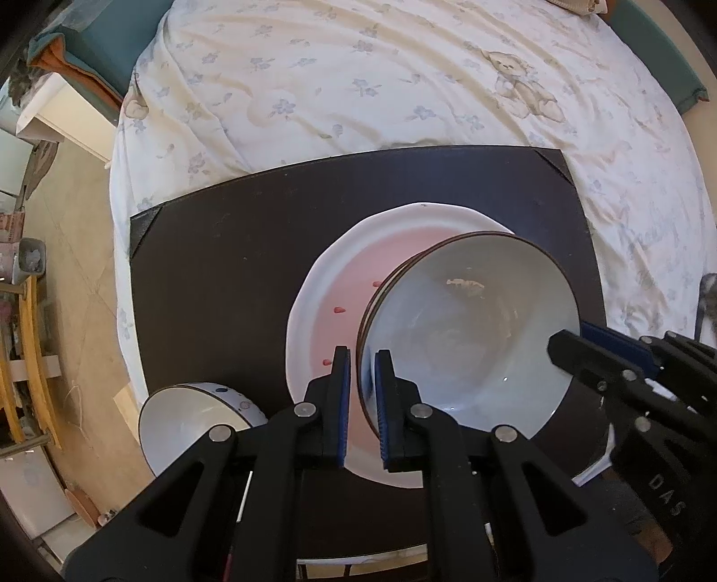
I'd like to know the distance between the large white bowl located at (475, 340) and the bed located at (359, 81). Give it in cm. Don't use digits.
Answer:
twenty-seven centimetres
Is the camera closer to the dark mat located at (224, 251) than to the large white bowl located at (475, 340)?
Answer:
nope
What's the z-distance of the spot at (171, 456) from the camera, in cm? Don't use digits.
Answer:
fifteen centimetres
Measure the dark mat located at (224, 251) to the pink-centred plate located at (341, 287), straight line. Give it in cm. Don't use digits.
Answer:
eleven centimetres
Give the depth of the bed located at (359, 81) relative to the camera. Give it in cm. Don't use digits.
Answer:
twenty-three centimetres
